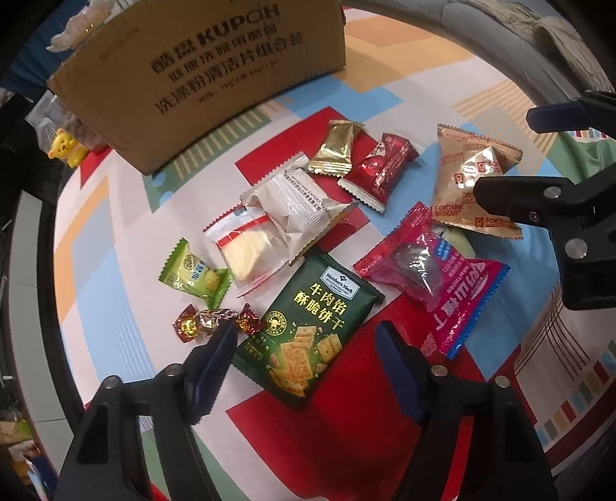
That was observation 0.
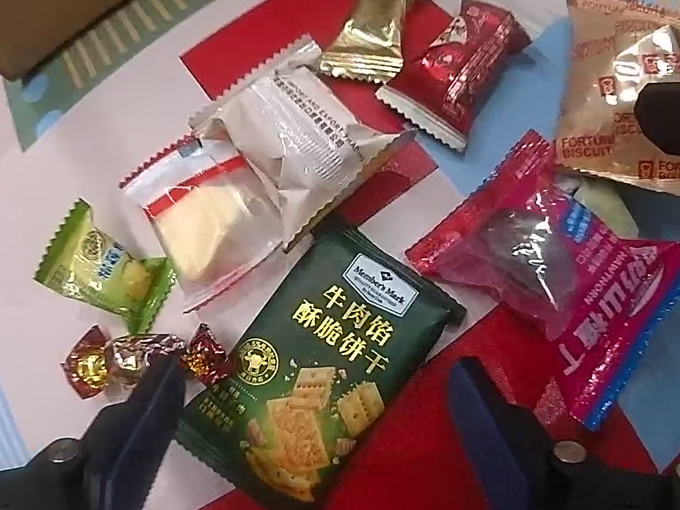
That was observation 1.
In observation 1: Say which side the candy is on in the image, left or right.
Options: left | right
right
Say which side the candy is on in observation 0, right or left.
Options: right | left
right
